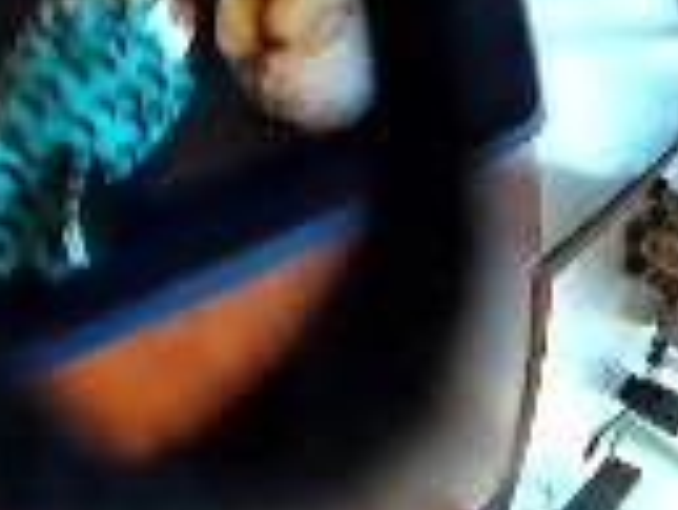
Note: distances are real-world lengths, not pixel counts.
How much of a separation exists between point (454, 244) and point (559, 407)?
0.413 m

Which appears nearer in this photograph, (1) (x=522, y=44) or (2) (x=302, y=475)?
(1) (x=522, y=44)

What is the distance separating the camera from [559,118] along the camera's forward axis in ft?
1.318

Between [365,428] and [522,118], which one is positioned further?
[365,428]

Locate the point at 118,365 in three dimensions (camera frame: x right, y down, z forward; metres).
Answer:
(-0.127, 0.068, 0.206)

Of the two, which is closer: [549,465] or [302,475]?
[302,475]

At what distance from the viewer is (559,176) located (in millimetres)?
423

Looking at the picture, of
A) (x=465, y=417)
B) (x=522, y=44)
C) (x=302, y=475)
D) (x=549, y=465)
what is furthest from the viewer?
(x=549, y=465)

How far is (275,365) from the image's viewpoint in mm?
263

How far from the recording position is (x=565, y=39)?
0.389 metres

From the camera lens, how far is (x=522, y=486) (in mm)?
595

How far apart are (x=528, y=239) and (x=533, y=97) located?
233 mm

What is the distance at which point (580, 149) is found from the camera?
1.459ft

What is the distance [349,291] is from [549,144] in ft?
0.920

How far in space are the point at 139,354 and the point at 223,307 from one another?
5.9cm

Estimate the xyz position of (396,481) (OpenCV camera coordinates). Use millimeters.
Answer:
(69, 232, 386)

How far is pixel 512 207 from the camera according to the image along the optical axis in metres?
0.373

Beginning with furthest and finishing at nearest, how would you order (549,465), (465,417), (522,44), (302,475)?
(549,465) > (465,417) > (302,475) > (522,44)

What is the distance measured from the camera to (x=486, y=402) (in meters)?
0.446

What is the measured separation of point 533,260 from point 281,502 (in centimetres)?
34.3

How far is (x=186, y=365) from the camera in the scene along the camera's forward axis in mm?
227

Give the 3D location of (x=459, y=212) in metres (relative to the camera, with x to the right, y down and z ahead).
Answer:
(0.099, -0.033, 0.326)
